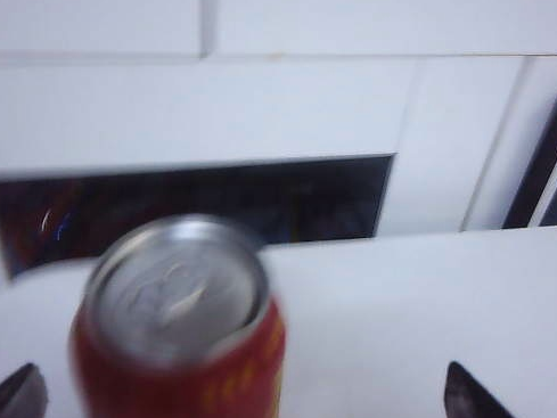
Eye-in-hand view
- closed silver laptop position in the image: No closed silver laptop in view
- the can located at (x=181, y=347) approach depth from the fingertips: 30 millimetres
